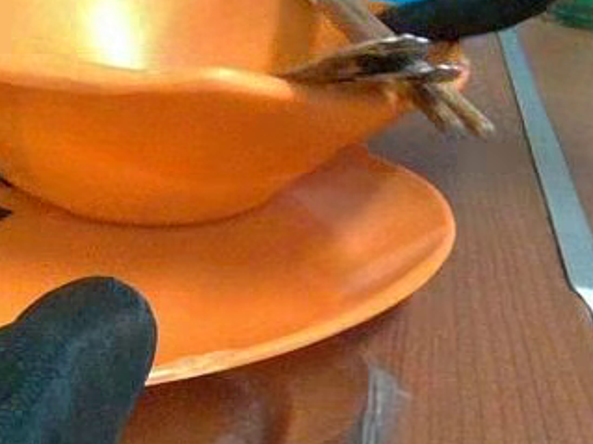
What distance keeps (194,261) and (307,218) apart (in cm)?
4.2

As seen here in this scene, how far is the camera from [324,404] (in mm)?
172

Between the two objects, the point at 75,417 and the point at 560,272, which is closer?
the point at 75,417

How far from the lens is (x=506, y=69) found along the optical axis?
1.579 feet

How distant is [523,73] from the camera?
48.1 centimetres

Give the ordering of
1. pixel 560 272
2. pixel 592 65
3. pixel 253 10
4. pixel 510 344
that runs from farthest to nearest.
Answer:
1. pixel 592 65
2. pixel 253 10
3. pixel 560 272
4. pixel 510 344

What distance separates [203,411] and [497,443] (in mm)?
69

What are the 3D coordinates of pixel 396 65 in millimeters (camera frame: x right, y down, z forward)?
(24, -37, 181)

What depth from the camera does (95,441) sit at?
0.259 ft

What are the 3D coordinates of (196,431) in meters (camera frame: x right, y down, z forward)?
(-0.022, 0.046, 0.162)

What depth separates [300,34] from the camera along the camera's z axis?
29.9 cm

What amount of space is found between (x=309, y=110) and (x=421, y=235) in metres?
0.067

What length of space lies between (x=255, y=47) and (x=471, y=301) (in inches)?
5.58

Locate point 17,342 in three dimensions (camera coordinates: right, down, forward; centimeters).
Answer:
(-2.8, 1.2, 7.6)

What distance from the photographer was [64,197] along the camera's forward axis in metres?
0.209

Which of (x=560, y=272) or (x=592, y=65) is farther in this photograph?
(x=592, y=65)

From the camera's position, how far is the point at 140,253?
0.213m

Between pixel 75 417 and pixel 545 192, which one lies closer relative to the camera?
pixel 75 417

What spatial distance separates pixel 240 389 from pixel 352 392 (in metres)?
0.026

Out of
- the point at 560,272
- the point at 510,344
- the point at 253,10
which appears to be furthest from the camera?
the point at 253,10

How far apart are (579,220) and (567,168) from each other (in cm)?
5.3

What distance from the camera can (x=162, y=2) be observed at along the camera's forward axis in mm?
315

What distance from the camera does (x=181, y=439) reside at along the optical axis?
0.160 m
